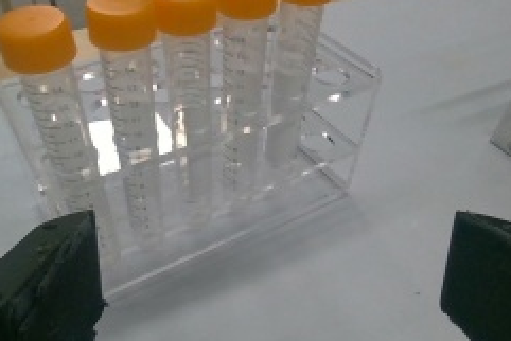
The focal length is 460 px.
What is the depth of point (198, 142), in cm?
18.2
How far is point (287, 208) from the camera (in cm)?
24.5
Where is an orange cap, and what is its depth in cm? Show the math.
Location: (32, 30)
Edge pixels: (0, 48), (70, 31)
Span in pixels = √((70 − 0)² + (48 − 31)²) = 72 px
Actual span ≈ 2.0 cm
Distance from the camera = focal length × actual span / span in pixels = 460 × 2.0 / 72 = 12.8 cm
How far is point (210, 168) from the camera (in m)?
0.196
